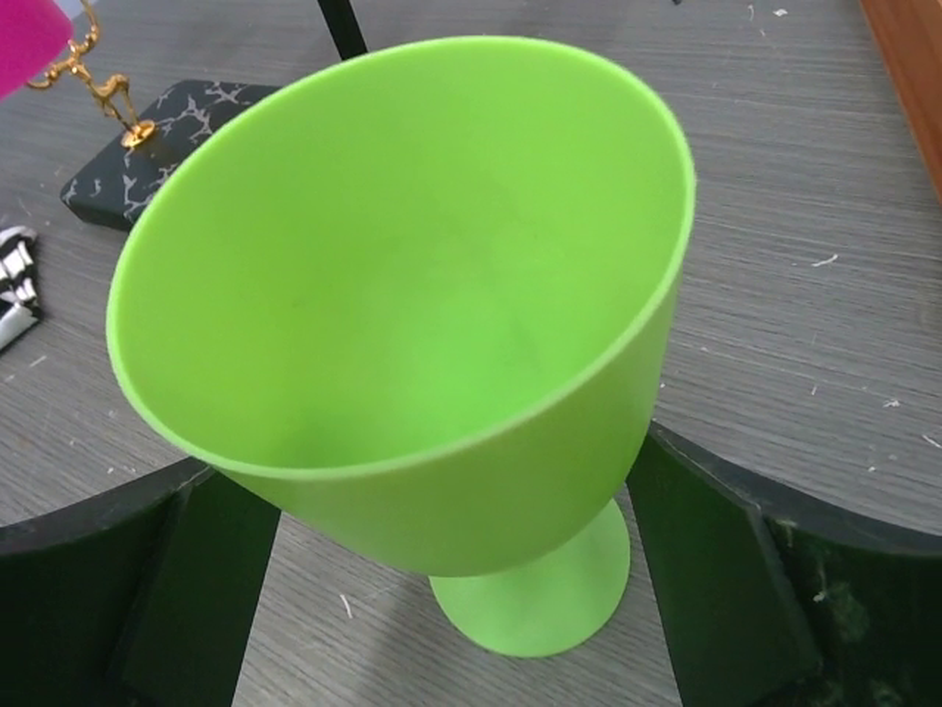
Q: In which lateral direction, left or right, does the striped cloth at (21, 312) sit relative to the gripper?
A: Left.
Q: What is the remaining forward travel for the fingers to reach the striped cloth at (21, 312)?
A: About 15.4 centimeters.
